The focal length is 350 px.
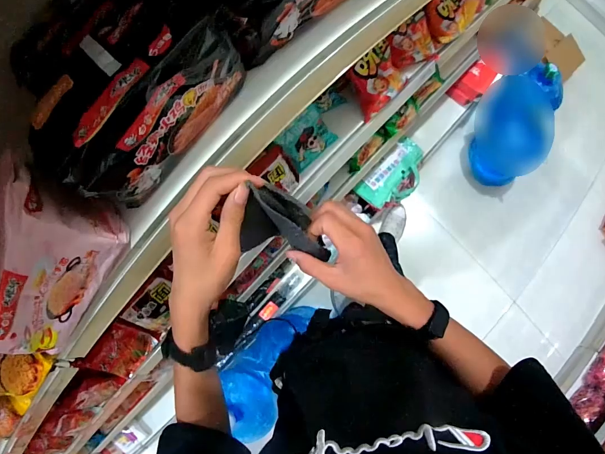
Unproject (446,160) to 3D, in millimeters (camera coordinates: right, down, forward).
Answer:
(592, -272, 1328)

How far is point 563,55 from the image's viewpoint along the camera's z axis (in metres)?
1.062

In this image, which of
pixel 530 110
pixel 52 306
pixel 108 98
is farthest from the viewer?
pixel 530 110

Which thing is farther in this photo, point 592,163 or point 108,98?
point 592,163

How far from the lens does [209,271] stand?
0.291 metres

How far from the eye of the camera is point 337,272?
1.213ft

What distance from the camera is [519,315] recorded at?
1157 mm

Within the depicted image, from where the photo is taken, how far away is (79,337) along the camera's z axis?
0.371m

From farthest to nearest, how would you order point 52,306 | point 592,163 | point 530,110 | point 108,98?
point 592,163 → point 530,110 → point 52,306 → point 108,98

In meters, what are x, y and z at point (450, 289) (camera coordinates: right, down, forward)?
(0.583, 0.250, 1.272)

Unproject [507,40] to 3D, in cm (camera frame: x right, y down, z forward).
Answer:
(84.7, -77.7, 110.6)

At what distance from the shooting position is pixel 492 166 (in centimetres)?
114.9

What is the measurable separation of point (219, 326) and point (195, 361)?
0.164 feet

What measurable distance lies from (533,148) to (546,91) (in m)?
0.215

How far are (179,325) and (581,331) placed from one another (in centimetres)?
151.0

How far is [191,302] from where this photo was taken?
30.2cm

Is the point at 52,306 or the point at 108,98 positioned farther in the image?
the point at 52,306

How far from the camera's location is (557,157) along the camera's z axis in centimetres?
120.0

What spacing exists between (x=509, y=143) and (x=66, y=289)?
1.301m

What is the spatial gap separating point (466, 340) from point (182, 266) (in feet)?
1.047

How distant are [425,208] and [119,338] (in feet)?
3.978

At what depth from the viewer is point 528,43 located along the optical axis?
108.9 cm
